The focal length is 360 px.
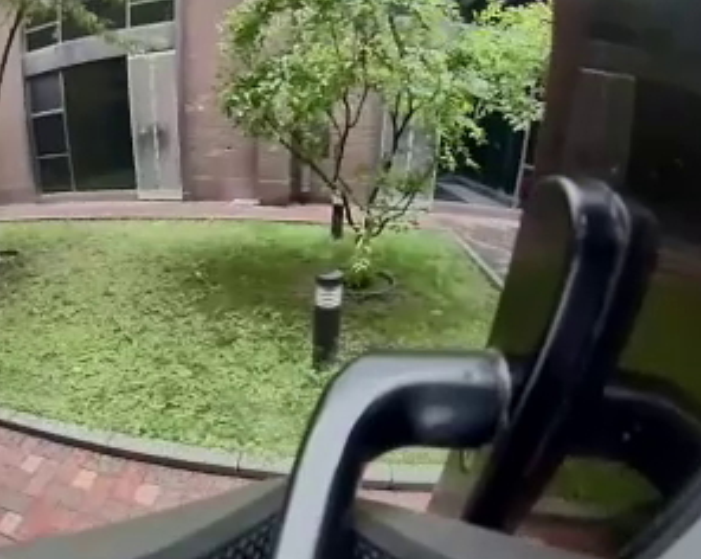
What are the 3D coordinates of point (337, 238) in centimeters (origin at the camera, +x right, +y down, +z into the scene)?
(-14.9, -49.0, 415.7)

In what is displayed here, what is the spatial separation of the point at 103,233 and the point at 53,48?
14.997ft

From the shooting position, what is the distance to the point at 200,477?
1182mm

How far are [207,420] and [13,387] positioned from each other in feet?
3.887

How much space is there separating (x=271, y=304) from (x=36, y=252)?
3093mm

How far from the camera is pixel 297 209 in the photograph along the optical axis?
17.757ft

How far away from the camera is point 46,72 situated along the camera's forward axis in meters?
4.821

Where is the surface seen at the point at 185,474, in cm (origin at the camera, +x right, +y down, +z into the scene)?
(-63.5, 77.2, 117.9)

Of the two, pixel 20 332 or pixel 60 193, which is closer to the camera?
pixel 20 332

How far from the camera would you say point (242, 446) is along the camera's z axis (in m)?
1.321

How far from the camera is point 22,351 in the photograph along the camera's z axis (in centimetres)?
163.9

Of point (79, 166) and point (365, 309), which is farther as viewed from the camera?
point (79, 166)

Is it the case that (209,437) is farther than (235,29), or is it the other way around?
(235,29)

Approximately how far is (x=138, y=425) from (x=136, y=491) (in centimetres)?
34.2

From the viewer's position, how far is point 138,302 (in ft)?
7.717

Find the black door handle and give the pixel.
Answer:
(361,463)

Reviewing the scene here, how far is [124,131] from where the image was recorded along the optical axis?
17.822ft

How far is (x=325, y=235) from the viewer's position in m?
4.196
